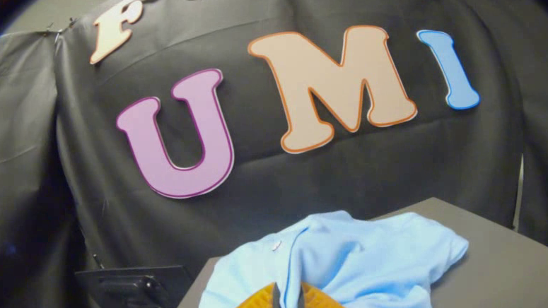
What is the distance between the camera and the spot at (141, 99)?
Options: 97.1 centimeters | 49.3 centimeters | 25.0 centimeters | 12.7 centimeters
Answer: 49.3 centimeters
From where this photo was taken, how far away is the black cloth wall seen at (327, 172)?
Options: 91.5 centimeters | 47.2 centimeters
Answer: 47.2 centimeters
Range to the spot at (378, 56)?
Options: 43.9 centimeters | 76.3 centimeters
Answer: 43.9 centimeters
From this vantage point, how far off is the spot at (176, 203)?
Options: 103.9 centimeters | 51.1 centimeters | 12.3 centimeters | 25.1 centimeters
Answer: 51.1 centimeters
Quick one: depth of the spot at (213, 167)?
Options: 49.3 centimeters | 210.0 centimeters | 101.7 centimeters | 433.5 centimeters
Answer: 49.3 centimeters
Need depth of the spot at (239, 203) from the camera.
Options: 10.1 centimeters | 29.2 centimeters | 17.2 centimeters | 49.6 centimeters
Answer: 49.6 centimeters
